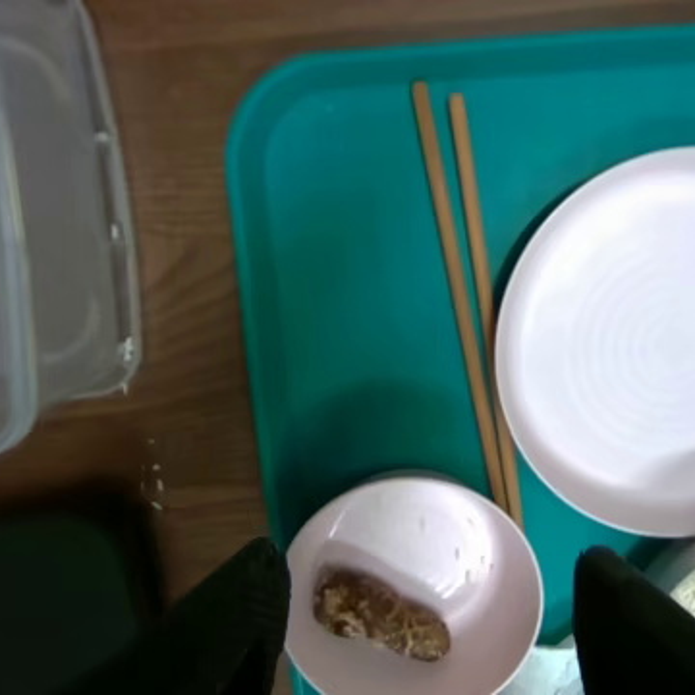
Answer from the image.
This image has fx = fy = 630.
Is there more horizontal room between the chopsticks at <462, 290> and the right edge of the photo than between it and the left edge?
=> no
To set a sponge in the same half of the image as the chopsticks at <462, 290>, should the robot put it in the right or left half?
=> right
